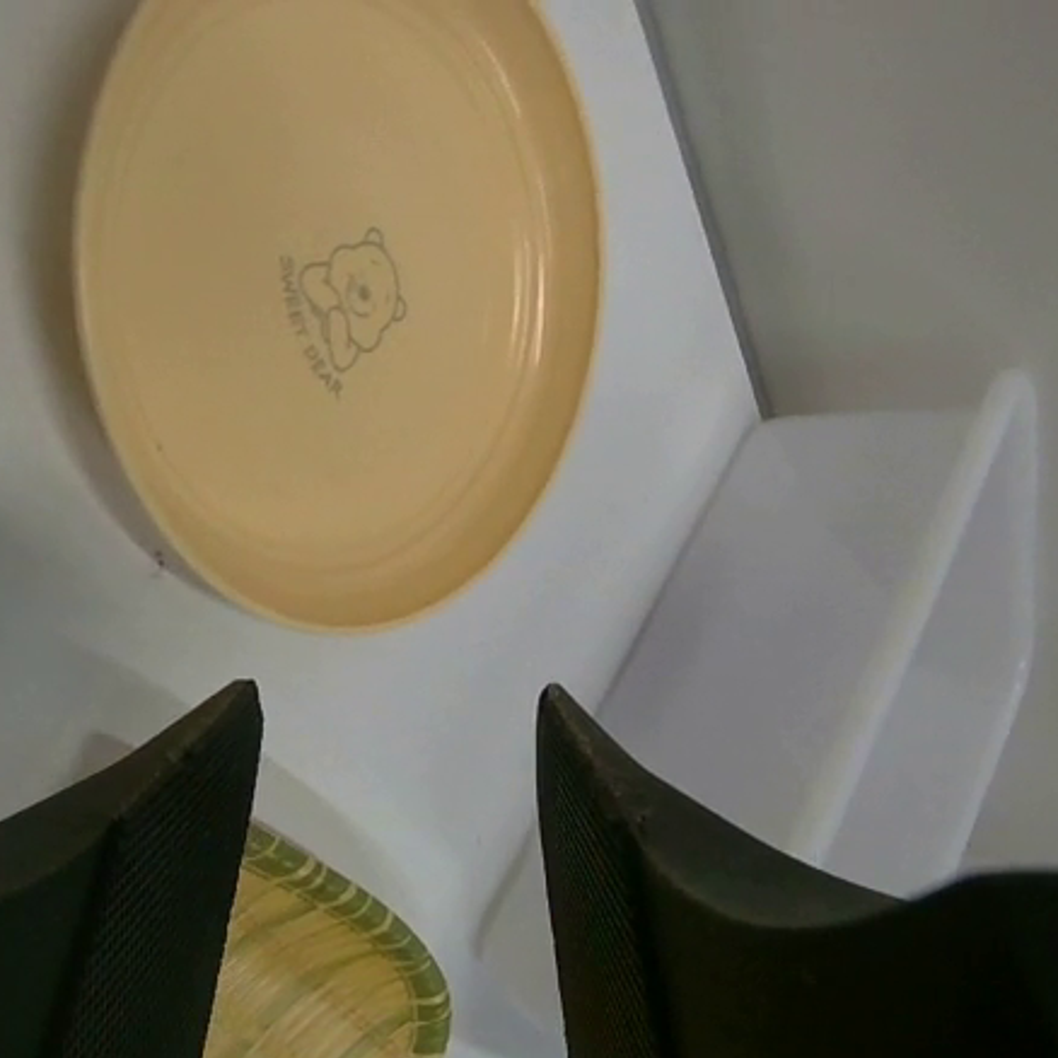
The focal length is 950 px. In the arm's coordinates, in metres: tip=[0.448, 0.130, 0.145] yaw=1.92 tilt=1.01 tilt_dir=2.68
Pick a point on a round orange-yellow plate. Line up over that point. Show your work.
Round orange-yellow plate: at (341, 228)
Spot straight below the gripper: (17, 565)
Offset right in the image ≈ 0.104 m
Offset up in the image ≈ 0.084 m
Image right, in the arm's axes = (cos(yaw), sin(yaw)) = (cos(1.92), sin(1.92)) = (-0.342, 0.940)
Image up, in the arm's axes = (-sin(yaw), cos(yaw)) = (-0.940, -0.342)
Move = offset right × image right + offset up × image up = 0.104 × (-0.342, 0.940) + 0.084 × (-0.940, -0.342) = (-0.115, 0.069) m
Goal = tip + move = (0.448, 0.130) + (-0.115, 0.069) = (0.333, 0.199) m
Distance to move = √((-0.115)² + 0.069²) = 0.134 m
Lined up before the move (within 0.02 m)? 0.134 ≥ 0.02, so no
